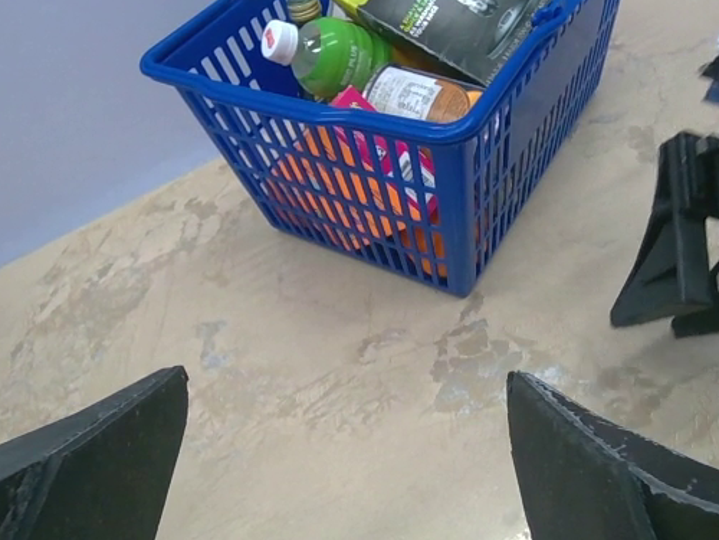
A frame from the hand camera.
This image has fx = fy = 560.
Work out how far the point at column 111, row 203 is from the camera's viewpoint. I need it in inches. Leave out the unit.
27.3
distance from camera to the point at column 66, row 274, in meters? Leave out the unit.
0.620
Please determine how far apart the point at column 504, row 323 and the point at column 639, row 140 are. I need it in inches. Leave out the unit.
10.2
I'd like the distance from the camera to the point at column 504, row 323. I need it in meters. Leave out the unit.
0.458
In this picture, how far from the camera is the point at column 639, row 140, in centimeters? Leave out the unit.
55.8
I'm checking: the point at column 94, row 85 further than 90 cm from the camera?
no
